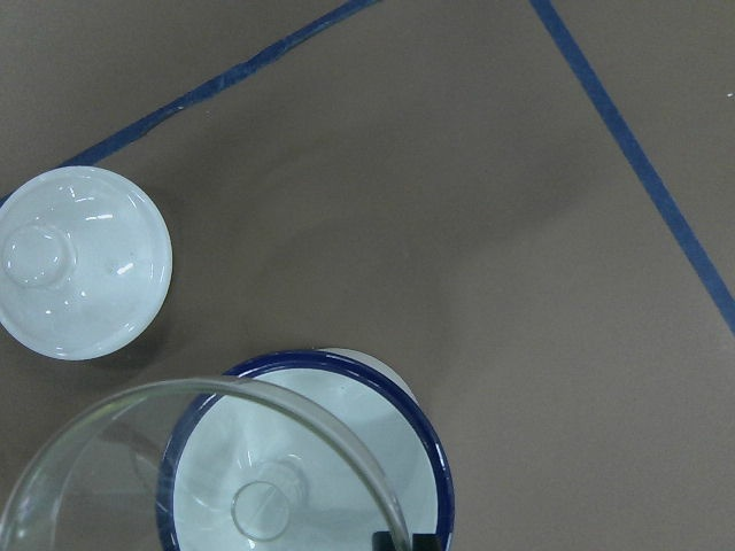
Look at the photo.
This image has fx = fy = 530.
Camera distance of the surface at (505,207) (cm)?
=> It's 29.3 centimeters away.
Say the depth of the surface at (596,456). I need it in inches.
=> It's about 11.0 inches away.
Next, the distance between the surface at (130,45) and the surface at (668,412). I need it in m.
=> Just about 0.366 meters.
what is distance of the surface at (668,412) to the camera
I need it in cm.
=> 27.9 centimeters or so.
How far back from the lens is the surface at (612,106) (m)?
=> The camera is 0.292 meters from the surface at (612,106).
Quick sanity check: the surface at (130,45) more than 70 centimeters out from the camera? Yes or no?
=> no
